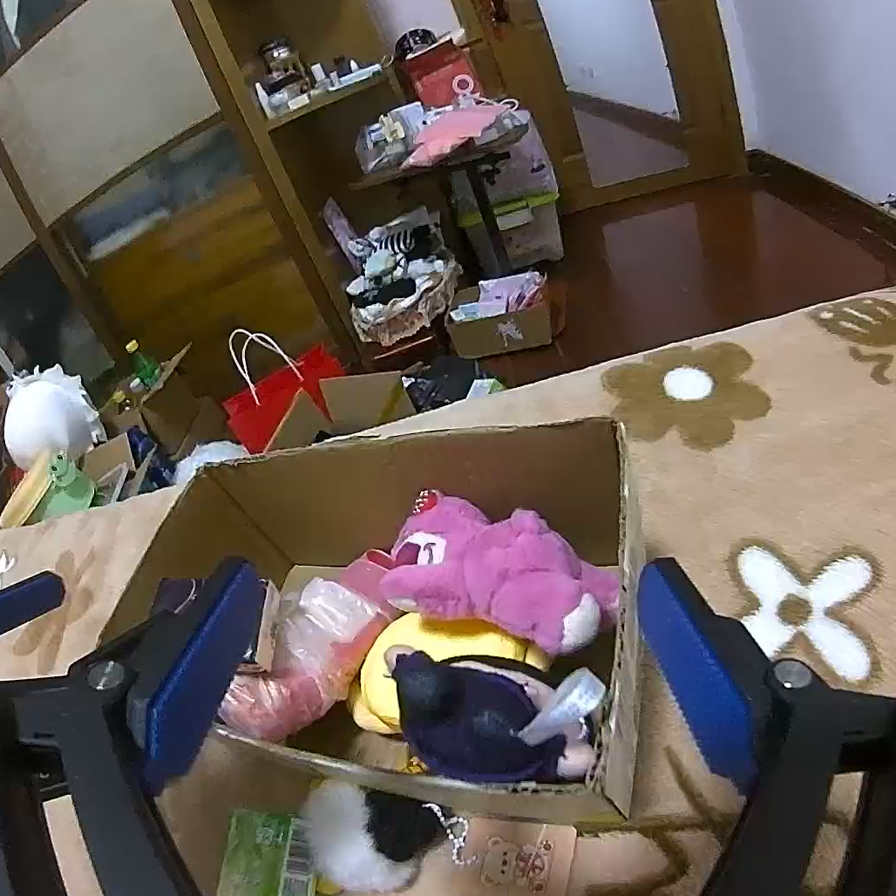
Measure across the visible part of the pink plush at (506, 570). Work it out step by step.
True size ≈ 4.6 cm
Opposite edges: (490, 621), (525, 510)
Size in pixels = √((525 - 490)² + (621 - 510)²) = 116 px
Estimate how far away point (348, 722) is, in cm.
25.2
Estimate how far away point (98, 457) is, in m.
0.935
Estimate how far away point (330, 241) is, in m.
1.299
